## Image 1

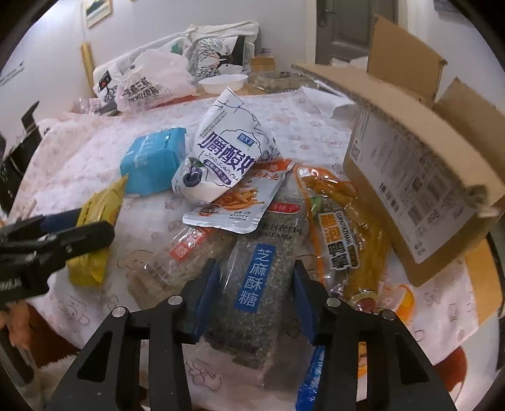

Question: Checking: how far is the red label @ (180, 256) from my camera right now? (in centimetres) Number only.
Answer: 13.2

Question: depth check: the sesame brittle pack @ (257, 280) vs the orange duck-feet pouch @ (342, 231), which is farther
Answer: orange duck-feet pouch

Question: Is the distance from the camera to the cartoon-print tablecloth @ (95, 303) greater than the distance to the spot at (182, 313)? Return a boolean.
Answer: True

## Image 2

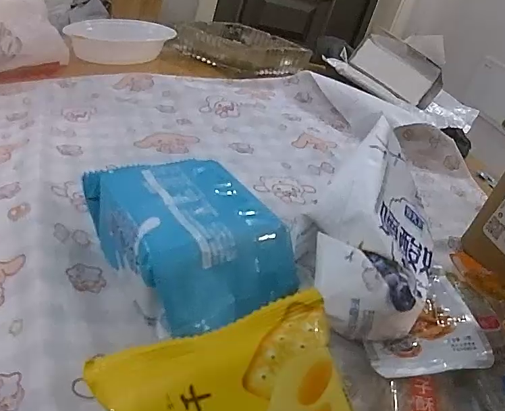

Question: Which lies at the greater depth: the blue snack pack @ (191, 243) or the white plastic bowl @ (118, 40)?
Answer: white plastic bowl

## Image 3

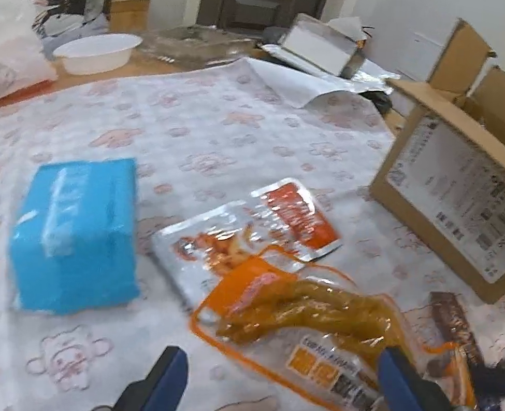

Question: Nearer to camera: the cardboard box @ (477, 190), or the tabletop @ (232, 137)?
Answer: cardboard box

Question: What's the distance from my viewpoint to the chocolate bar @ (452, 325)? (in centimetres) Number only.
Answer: 17.1

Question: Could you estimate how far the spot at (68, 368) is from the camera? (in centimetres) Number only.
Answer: 12.4

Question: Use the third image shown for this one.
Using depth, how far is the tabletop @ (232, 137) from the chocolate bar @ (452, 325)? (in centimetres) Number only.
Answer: 25.2

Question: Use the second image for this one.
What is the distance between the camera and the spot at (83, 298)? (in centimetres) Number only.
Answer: 17.1

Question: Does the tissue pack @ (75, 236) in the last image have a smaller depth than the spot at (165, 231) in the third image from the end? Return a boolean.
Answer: True

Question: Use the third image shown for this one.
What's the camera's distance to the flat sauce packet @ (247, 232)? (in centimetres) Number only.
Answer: 21.0

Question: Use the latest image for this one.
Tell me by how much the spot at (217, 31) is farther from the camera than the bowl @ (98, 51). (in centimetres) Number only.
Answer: 12.1

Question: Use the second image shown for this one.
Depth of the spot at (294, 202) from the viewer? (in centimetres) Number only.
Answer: 28.7

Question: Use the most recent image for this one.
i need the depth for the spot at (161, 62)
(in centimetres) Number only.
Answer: 46.3

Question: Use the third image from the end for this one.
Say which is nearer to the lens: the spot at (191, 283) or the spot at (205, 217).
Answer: spot at (191, 283)

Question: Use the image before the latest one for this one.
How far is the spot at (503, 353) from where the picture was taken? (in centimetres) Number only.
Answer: 17.9

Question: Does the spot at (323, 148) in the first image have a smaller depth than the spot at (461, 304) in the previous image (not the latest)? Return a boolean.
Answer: False

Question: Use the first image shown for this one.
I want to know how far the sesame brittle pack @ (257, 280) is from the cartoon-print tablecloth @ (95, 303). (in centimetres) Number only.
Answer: 14.2

